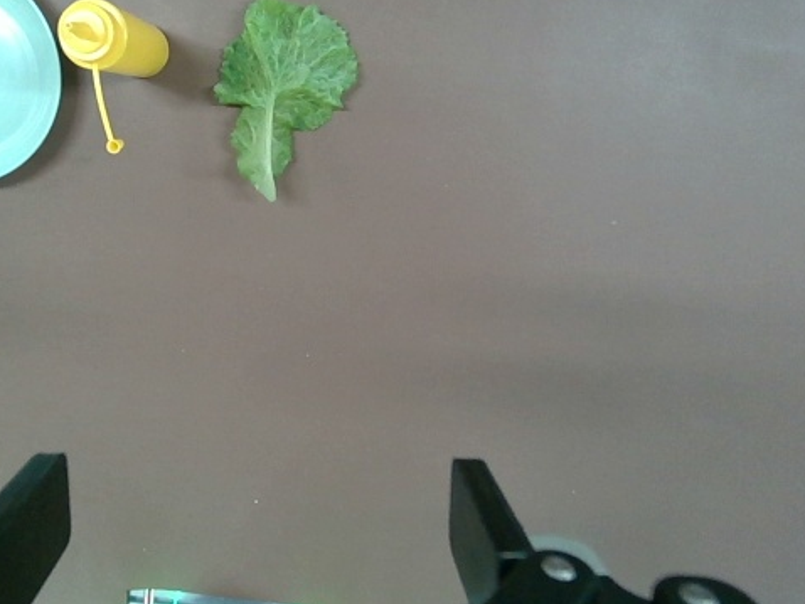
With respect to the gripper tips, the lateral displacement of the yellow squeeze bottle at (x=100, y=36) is 12.6cm left.
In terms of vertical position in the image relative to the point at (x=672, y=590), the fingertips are further up.
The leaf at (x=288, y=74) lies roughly 44.9cm from the fingertips.
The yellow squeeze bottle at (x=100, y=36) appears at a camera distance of 43.4cm.
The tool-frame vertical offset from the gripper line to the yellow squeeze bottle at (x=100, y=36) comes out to 16.2cm up.
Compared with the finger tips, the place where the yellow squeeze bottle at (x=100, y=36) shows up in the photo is higher.
